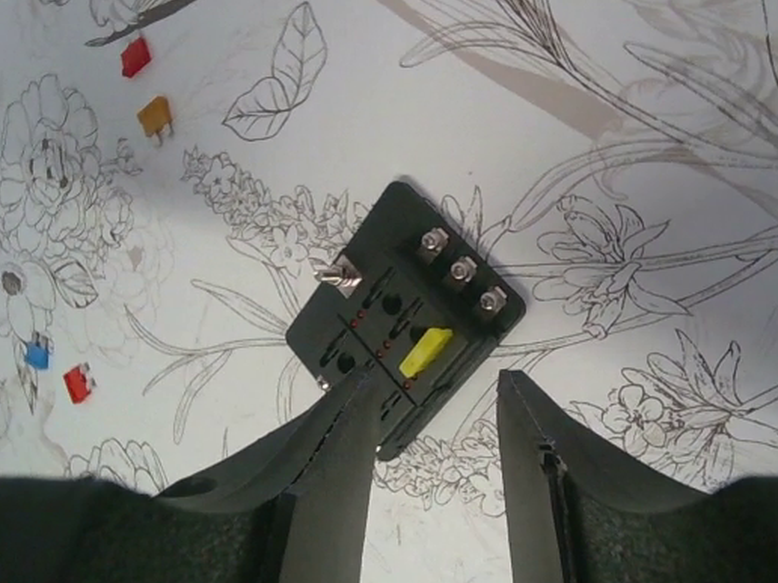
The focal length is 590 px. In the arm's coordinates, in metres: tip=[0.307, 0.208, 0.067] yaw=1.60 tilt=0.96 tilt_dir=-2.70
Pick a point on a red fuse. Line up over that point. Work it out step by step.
Red fuse: at (134, 57)
Going straight down, the gripper lands at: (521, 358)
Error right in the image ≈ -0.206 m
Error up in the image ≈ 0.141 m
Image right, in the arm's axes = (cos(yaw), sin(yaw)) = (cos(1.60), sin(1.60)) = (-0.029, 1.000)
Image up, in the arm's axes = (-sin(yaw), cos(yaw)) = (-1.000, -0.029)
Move = error right × image right + error up × image up = -0.206 × (-0.029, 1.000) + 0.141 × (-1.000, -0.029) = (-0.135, -0.210) m
Target = tip + move = (0.307, 0.208) + (-0.135, -0.210) = (0.172, -0.002) m
Length of the move = √((-0.135)² + (-0.210)²) = 0.250 m
Lined up before moving (within 0.02 m)? 0.250 ≥ 0.02, so no
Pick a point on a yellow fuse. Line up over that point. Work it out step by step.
Yellow fuse: at (436, 338)
Going straight down, the gripper lands at: (521, 358)
Error right in the image ≈ -0.018 m
Error up in the image ≈ 0.008 m
Image right, in the arm's axes = (cos(yaw), sin(yaw)) = (cos(1.60), sin(1.60)) = (-0.029, 1.000)
Image up, in the arm's axes = (-sin(yaw), cos(yaw)) = (-1.000, -0.029)
Move = error right × image right + error up × image up = -0.018 × (-0.029, 1.000) + 0.008 × (-1.000, -0.029) = (-0.007, -0.018) m
Target = tip + move = (0.307, 0.208) + (-0.007, -0.018) = (0.300, 0.190) m
Length of the move = √((-0.007)² + (-0.018)²) = 0.019 m
Lined up before moving (within 0.02 m)? 0.019 < 0.02, so yes
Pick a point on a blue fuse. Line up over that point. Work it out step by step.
Blue fuse: at (38, 348)
Going straight down, the gripper lands at: (521, 358)
Error right in the image ≈ -0.310 m
Error up in the image ≈ -0.011 m
Image right, in the arm's axes = (cos(yaw), sin(yaw)) = (cos(1.60), sin(1.60)) = (-0.029, 1.000)
Image up, in the arm's axes = (-sin(yaw), cos(yaw)) = (-1.000, -0.029)
Move = error right × image right + error up × image up = -0.310 × (-0.029, 1.000) + (-0.011) × (-1.000, -0.029) = (0.020, -0.310) m
Target = tip + move = (0.307, 0.208) + (0.020, -0.310) = (0.327, -0.102) m
Length of the move = √(0.020² + (-0.310)²) = 0.311 m
Lined up before moving (within 0.02 m)? 0.311 ≥ 0.02, so no
